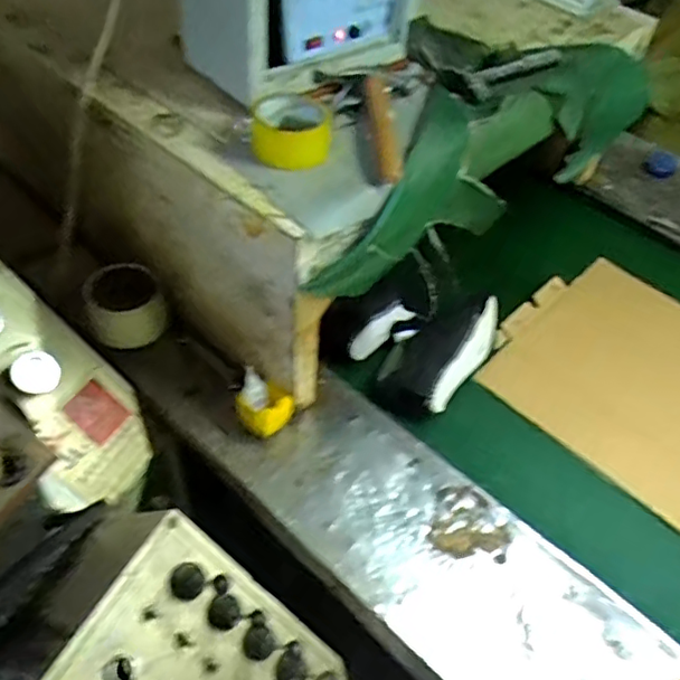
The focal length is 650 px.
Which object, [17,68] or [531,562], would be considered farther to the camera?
[17,68]

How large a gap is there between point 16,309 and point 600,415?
3.065 ft

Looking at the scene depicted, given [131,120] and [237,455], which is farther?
[237,455]

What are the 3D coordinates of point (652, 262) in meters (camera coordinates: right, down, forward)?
(0.624, -0.155, 1.299)

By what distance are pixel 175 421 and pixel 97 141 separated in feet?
1.338

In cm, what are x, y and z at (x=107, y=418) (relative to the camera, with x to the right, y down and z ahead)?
(-33.7, 11.4, 94.5)

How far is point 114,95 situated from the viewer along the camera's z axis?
85.7 cm

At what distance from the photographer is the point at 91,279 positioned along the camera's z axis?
94.9 cm

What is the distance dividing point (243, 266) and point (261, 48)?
0.270 metres

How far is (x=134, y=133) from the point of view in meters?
0.827

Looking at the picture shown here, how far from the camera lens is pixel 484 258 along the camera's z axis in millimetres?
1586

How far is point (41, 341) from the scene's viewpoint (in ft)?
2.983

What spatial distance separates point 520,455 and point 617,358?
31.1 centimetres

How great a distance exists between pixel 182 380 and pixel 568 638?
628mm

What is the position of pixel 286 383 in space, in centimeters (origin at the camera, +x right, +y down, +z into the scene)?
(-7.4, 6.0, 91.2)

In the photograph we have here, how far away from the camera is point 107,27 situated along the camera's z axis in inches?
33.57

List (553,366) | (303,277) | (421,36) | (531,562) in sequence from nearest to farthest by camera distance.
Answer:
(303,277) < (531,562) < (421,36) < (553,366)

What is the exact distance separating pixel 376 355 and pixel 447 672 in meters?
0.493

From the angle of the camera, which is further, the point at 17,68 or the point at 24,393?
the point at 17,68

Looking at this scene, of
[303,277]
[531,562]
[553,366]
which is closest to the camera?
[303,277]

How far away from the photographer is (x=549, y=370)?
1145 millimetres

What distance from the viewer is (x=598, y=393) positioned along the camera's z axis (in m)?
1.125

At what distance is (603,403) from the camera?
3.658 feet
